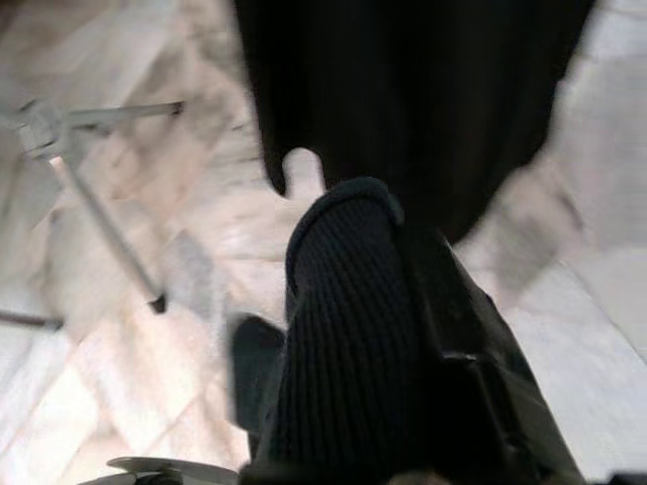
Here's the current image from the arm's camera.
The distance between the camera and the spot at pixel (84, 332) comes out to 80.6 centimeters.
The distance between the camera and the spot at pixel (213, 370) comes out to 72.2 centimeters.
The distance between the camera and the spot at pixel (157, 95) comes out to 87.5 centimeters.
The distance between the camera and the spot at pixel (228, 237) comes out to 76.9 centimeters.
